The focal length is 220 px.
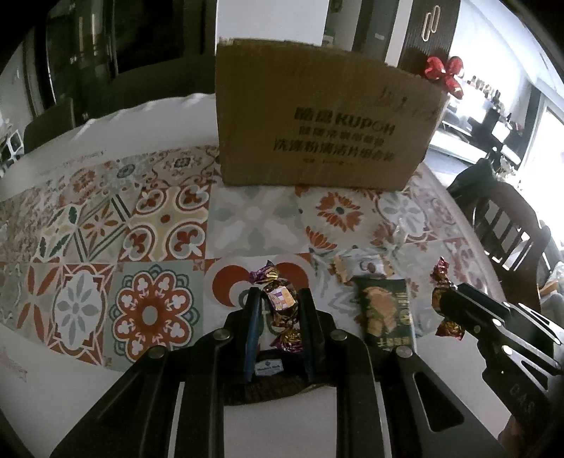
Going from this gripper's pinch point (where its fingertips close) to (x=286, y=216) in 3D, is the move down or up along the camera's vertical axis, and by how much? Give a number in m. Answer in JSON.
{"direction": "up", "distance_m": 0.057}

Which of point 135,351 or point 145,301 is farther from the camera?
point 145,301

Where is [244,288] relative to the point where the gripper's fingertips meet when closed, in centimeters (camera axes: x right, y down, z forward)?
(-2.7, 0.3, 3.3)

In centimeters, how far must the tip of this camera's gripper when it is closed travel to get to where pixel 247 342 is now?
5.3

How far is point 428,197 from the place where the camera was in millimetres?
265

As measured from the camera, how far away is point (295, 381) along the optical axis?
0.387 ft

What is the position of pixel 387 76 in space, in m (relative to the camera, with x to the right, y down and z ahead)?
(0.092, -0.138, 0.128)

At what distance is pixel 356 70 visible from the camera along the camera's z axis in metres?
0.127

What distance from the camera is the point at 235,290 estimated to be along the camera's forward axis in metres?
0.162

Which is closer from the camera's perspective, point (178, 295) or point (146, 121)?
point (178, 295)

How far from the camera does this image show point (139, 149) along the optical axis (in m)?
0.273

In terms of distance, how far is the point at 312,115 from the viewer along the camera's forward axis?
164mm

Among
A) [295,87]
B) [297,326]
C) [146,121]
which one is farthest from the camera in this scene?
[146,121]

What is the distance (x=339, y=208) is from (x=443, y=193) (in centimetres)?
21.8

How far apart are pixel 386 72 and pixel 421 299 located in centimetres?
20.7

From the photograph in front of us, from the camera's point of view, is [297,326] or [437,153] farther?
[437,153]

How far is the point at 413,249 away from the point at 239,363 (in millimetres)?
211

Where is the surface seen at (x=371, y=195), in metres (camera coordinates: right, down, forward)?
(0.113, -0.054, 0.246)

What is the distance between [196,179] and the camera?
234 millimetres

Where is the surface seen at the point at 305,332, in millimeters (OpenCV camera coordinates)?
(11, 41, 88)

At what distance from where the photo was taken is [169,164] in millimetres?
250

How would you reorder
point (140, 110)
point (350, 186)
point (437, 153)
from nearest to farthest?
point (350, 186) → point (140, 110) → point (437, 153)

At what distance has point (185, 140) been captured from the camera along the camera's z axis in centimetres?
28.9

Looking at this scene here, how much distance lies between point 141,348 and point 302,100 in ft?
0.763

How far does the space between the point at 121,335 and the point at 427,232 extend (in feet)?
1.094

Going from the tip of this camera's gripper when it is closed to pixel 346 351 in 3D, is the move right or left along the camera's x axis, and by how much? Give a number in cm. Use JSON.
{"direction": "right", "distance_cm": 2.5}

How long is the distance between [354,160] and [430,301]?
0.164 meters
